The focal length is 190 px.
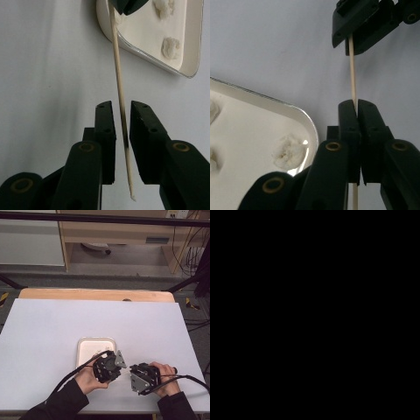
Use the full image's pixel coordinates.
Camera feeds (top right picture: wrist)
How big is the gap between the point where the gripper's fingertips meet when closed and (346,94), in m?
0.05

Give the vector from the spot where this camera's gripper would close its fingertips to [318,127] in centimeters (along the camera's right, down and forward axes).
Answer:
(-1.9, 1.1, 4.4)

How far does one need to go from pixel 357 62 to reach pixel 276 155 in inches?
3.98

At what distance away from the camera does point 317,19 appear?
7.14 inches

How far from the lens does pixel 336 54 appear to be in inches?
6.64

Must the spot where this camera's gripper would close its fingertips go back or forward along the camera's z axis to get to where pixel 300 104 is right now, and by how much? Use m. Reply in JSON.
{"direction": "forward", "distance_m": 0.052}

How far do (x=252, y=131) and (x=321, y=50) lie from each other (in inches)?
3.62

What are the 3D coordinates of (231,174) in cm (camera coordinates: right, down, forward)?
(-6.5, 5.5, 15.6)

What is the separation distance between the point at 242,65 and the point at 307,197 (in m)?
0.16

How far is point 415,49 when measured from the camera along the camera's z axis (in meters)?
0.16

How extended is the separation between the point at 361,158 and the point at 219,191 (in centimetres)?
12.7

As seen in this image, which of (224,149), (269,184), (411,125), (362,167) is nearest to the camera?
(269,184)

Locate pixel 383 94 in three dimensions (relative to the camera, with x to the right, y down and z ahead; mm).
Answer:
(57, -8, 152)

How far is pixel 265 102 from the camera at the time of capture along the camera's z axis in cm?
15.4

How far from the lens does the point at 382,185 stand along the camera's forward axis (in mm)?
73

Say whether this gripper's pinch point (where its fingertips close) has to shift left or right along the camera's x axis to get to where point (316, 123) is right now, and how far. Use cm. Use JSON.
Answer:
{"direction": "left", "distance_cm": 2.1}

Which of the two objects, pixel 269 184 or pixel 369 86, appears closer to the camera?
pixel 269 184

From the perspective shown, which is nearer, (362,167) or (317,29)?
(362,167)

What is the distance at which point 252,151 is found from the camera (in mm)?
158

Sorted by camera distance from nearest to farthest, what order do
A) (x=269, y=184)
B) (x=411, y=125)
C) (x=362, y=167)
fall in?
1. (x=269, y=184)
2. (x=362, y=167)
3. (x=411, y=125)

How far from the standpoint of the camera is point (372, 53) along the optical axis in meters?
0.16

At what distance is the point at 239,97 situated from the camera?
0.17 meters

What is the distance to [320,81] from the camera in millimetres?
165

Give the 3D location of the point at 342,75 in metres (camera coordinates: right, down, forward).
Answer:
(0.024, -0.025, 0.163)

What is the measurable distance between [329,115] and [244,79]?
84mm

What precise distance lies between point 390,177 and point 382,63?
0.12 m
